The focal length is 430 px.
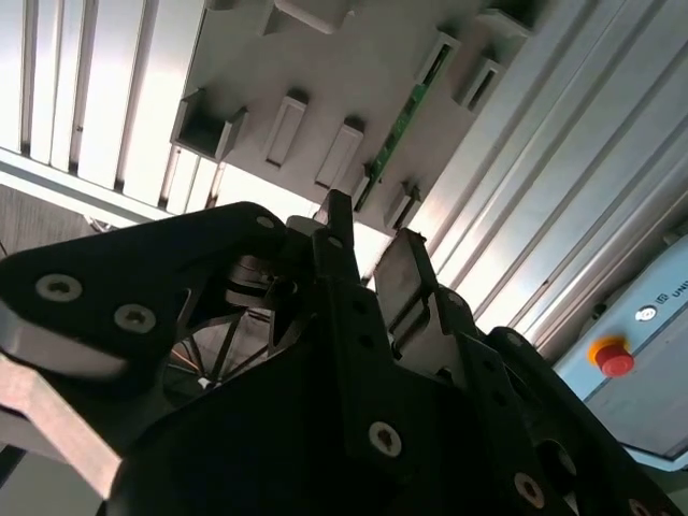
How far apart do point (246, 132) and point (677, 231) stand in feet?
1.201

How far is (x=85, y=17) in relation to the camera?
30.5cm

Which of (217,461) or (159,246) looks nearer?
(217,461)

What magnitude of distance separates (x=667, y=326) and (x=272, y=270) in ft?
1.373

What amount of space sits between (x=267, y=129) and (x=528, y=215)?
233mm

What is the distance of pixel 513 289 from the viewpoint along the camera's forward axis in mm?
413

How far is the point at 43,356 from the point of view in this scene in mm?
65

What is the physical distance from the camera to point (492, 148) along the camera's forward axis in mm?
341

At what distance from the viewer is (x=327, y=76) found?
0.311 m

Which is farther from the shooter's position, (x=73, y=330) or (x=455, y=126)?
(x=455, y=126)

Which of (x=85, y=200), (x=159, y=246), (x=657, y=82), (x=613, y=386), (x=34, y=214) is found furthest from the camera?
(x=34, y=214)

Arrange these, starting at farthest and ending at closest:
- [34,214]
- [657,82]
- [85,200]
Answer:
1. [34,214]
2. [85,200]
3. [657,82]

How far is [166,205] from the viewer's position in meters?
0.386

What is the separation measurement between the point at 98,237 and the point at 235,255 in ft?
0.095

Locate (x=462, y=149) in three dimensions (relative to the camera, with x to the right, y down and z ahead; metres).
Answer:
(0.097, -0.084, 0.342)

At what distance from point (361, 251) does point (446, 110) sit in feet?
0.473

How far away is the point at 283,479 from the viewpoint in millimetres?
61

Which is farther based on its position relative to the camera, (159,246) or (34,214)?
(34,214)

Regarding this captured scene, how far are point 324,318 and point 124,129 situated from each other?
0.332 meters

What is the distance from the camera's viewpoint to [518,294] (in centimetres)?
41.6

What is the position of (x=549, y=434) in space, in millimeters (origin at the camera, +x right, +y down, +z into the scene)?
(49, 42, 99)

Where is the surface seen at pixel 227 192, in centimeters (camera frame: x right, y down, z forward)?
(-10.0, -5.4, 37.2)

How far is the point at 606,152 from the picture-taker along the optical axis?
338 millimetres
